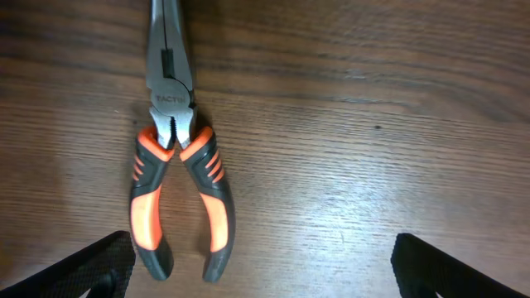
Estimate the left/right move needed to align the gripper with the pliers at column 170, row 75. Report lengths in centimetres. 3.8 cm to the left
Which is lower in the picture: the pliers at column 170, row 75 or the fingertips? the fingertips
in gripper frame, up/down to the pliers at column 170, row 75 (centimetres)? 5.3 cm up
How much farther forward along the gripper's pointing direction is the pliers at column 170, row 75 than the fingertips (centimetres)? around 3.9 cm
